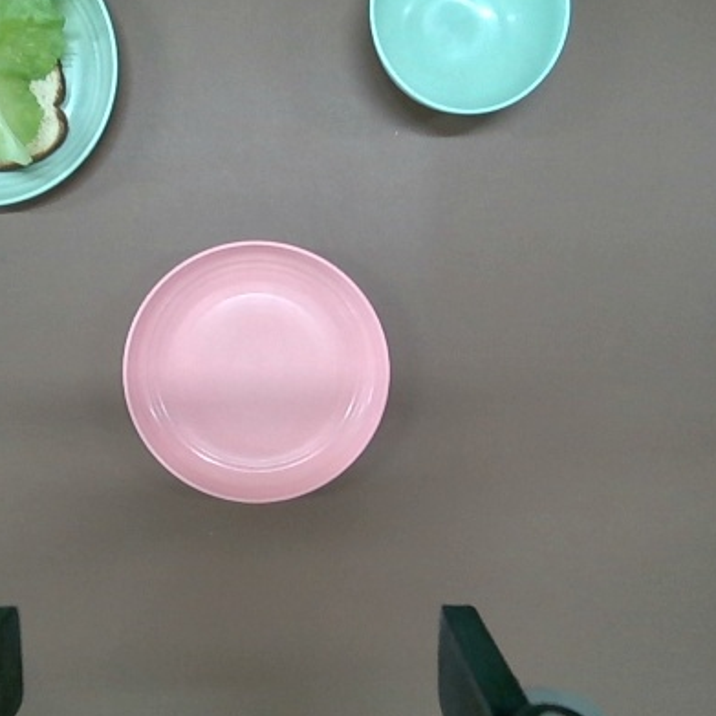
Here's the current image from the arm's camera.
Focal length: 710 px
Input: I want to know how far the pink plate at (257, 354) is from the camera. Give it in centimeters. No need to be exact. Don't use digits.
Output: fifty-five centimetres
